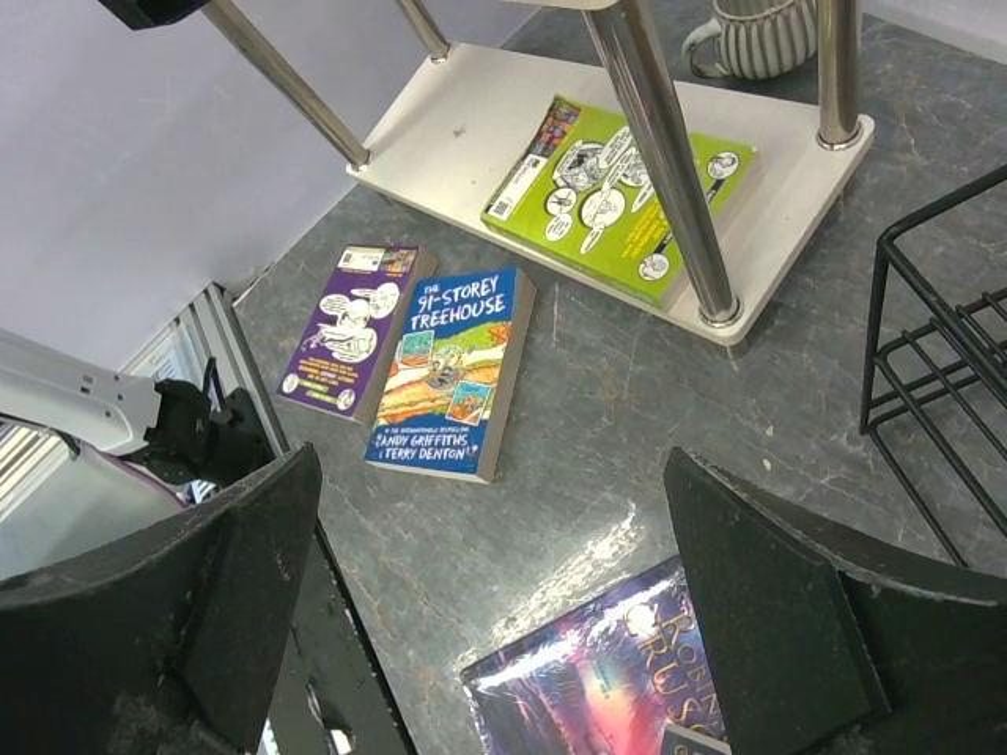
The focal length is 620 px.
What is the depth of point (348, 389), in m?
0.64
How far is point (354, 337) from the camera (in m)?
0.66
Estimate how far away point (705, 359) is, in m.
0.50
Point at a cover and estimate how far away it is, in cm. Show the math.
Pixel: (435, 409)
Edges: (419, 467), (471, 274)
Span in the image = sqrt((471 - 419)**2 + (467 - 274)**2) = 200 px
Real span ~ 19.5 cm
Distance = focal length * real span / span in the image = 620 * 19.5 / 200 = 60.5 cm
